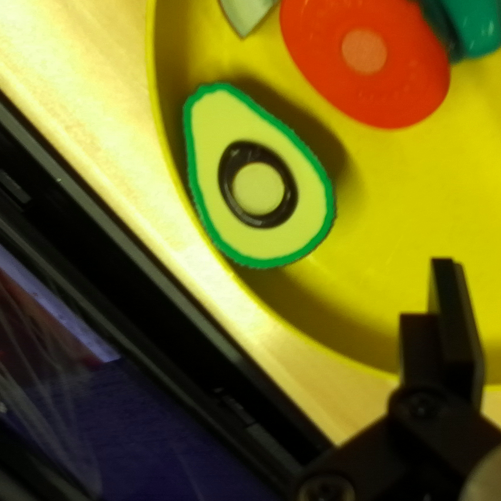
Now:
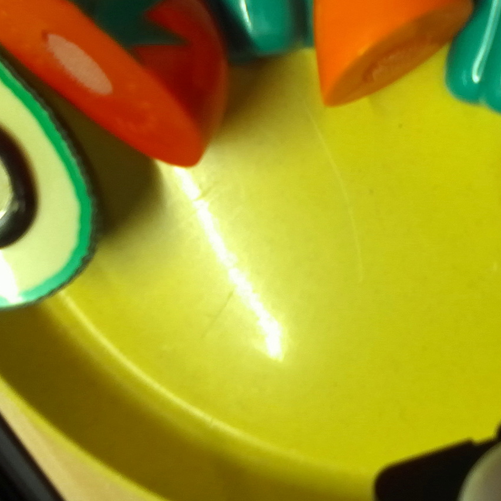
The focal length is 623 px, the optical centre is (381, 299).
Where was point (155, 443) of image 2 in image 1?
[369, 340]
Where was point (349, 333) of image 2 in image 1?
[487, 236]
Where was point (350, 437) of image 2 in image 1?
[495, 308]
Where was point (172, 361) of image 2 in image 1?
[368, 283]
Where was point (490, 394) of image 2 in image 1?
out of view
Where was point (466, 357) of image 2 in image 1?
out of view
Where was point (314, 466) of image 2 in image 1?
hidden
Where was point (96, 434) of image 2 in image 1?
[336, 341]
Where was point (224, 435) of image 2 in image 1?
hidden
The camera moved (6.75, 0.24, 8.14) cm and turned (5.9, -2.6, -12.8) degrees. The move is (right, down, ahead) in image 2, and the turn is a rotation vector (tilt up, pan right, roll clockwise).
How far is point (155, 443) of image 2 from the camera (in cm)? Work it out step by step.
In image 1: (369, 340)
Lens distortion: small
Corrected for the turn = (369, 340) rotated by (-5.9, 2.6, 12.8) degrees = (381, 404)
Parallax in x = 381 - 155 = 226 px
Pixels from centre = 381 - 381 = 0 px
Depth = (focal length * move right - pixels from centre * move ahead) / parallax = (623 * 6.75 - 0 * 8.14) / 226 = (4205.25 - 0) / 226 = 4205.25 / 226 = 18.6 cm
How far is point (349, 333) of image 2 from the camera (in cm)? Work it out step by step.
In image 1: (487, 236)
Lens distortion: small
Corrected for the turn = (487, 236) rotated by (-5.9, 2.6, 12.8) degrees = (520, 328)
Parallax in x = 520 - 349 = 171 px
Pixels from centre = 520 - 381 = 139 px
Depth = (focal length * move right - pixels from centre * move ahead) / parallax = (623 * 6.75 - 139 * 8.14) / 171 = (4205.25 - 1131.46) / 171 = 3073.79 / 171 = 18.0 cm
